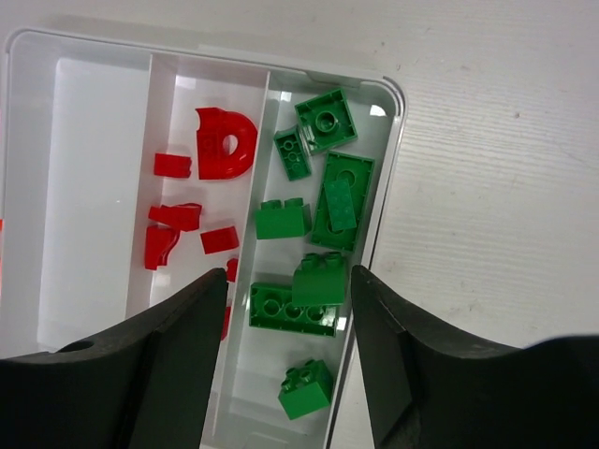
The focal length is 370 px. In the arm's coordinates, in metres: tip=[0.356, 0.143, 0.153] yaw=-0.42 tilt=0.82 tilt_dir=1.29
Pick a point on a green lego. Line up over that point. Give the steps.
Green lego: pixel (325, 121)
Going straight down, the gripper lands at: (317, 245)
Gap right in the picture ~ 0.007 m
Gap up in the picture ~ 0.081 m
Picture right, in the arm's axes = (cos(yaw), sin(yaw)) = (cos(-0.42), sin(-0.42)) = (0.913, -0.408)
Picture up, in the arm's axes = (-sin(yaw), cos(yaw)) = (0.408, 0.913)
Move = gap right * picture right + gap up * picture up = 0.007 * (0.913, -0.408) + 0.081 * (0.408, 0.913) = (0.039, 0.071) m
Target = tip + move = (0.356, 0.143) + (0.039, 0.071) = (0.395, 0.214) m
Distance to move = sqrt(0.039**2 + 0.071**2) = 0.081 m
Lined up to begin with (within 0.02 m)? 0.081 >= 0.02, so no
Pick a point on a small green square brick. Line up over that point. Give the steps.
Small green square brick: pixel (338, 192)
Going straight down, the gripper lands at: (317, 245)
Gap right in the picture ~ 0.015 m
Gap up in the picture ~ 0.035 m
Picture right, in the arm's axes = (cos(yaw), sin(yaw)) = (cos(-0.42), sin(-0.42)) = (0.913, -0.408)
Picture up, in the arm's axes = (-sin(yaw), cos(yaw)) = (0.408, 0.913)
Move = gap right * picture right + gap up * picture up = 0.015 * (0.913, -0.408) + 0.035 * (0.408, 0.913) = (0.028, 0.026) m
Target = tip + move = (0.356, 0.143) + (0.028, 0.026) = (0.384, 0.169) m
Distance to move = sqrt(0.028**2 + 0.026**2) = 0.038 m
Lined up to begin with (within 0.02 m)? 0.038 >= 0.02, so no
